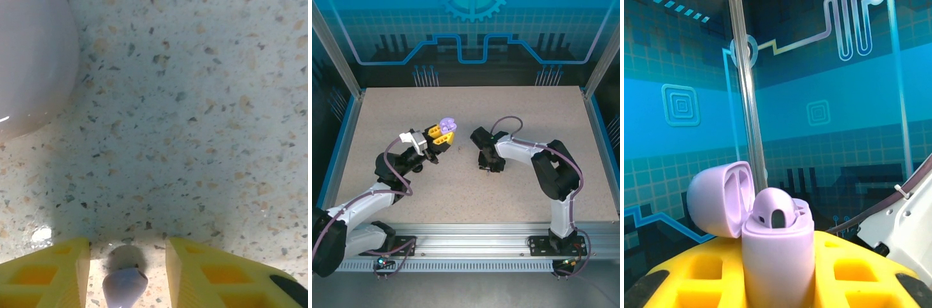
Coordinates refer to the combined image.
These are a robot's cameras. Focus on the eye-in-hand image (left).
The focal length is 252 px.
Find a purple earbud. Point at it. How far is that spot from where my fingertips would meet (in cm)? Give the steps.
Where the fingertips would meet: at (127, 249), depth ≈ 9.3 cm
Purple earbud: at (124, 283), depth ≈ 8.6 cm
Ahead = object depth - fingertip depth = 8.6 - 9.3 = -0.7 cm
Right of the fingertips ≈ -0.1 cm
Down from the fingertips ≈ 0.9 cm
Total distance = √(ahead² + right² + down²) = √((-0.7)² + (-0.1)² + 0.9²) = 1.1 cm
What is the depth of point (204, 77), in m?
0.075
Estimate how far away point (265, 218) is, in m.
0.087
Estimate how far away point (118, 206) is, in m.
0.089
